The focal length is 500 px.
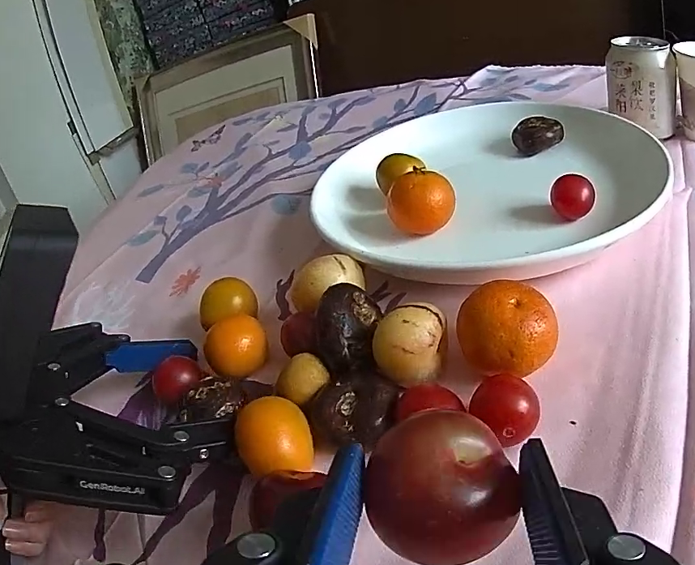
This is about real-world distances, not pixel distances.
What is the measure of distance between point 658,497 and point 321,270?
7.92 inches

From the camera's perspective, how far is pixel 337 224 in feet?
1.12

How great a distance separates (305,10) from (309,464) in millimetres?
1284

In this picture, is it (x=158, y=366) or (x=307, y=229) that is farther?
(x=307, y=229)

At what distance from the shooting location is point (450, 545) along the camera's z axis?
0.10 metres

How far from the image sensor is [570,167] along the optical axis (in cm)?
35.3

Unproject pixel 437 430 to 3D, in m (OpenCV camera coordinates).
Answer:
(0.020, 0.034, 0.111)

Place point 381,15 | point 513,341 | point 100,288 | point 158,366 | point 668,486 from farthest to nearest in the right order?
1. point 381,15
2. point 100,288
3. point 158,366
4. point 513,341
5. point 668,486

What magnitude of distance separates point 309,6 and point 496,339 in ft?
4.14

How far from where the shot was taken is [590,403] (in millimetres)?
195

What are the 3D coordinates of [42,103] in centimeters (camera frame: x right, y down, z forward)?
(-93.3, -54.0, 122.2)

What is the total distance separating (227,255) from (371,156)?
0.476 ft

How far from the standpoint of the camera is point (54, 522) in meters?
0.23

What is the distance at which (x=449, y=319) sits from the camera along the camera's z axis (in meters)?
0.27

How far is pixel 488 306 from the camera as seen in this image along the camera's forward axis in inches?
8.37

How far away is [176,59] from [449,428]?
5.634ft

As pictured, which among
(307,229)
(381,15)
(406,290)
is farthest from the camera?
(381,15)

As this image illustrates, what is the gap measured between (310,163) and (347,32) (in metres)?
0.85

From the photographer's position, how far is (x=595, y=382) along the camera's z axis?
0.20m

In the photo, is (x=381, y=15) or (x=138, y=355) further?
(x=381, y=15)

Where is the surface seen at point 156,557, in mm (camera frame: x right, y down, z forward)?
(-98, 126, 202)

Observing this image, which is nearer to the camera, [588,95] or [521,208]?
[521,208]

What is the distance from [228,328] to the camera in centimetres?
26.7
